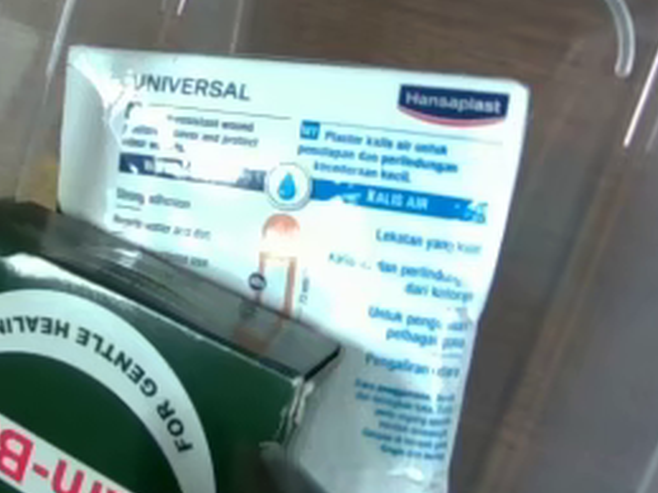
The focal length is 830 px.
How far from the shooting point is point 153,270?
0.442 ft

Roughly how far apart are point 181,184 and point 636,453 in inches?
5.56

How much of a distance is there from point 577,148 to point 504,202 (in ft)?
0.280

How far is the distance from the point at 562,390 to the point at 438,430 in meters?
0.091

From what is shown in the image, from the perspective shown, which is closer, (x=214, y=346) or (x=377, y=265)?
(x=214, y=346)

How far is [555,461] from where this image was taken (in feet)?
0.747

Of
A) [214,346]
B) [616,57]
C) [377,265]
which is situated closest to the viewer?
[214,346]

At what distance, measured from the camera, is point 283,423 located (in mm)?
117

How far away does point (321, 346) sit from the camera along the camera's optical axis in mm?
131

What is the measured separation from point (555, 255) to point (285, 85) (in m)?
0.104

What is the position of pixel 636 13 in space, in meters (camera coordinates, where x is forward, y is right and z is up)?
(0.209, 0.069, 0.055)

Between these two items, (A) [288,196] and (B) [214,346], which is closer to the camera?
(B) [214,346]

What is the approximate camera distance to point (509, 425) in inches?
8.93

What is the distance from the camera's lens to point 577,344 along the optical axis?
0.223 meters

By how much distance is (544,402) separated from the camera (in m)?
0.225

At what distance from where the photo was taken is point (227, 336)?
0.393 ft

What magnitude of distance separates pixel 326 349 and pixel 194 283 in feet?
0.078

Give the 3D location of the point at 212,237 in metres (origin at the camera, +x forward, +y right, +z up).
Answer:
(0.142, -0.020, 0.001)

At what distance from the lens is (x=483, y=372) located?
225 millimetres

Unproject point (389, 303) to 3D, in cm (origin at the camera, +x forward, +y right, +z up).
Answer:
(13.8, 0.9, -0.9)

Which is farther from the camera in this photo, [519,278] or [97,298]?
[519,278]

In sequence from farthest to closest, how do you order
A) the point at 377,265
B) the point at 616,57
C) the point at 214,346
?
the point at 616,57
the point at 377,265
the point at 214,346
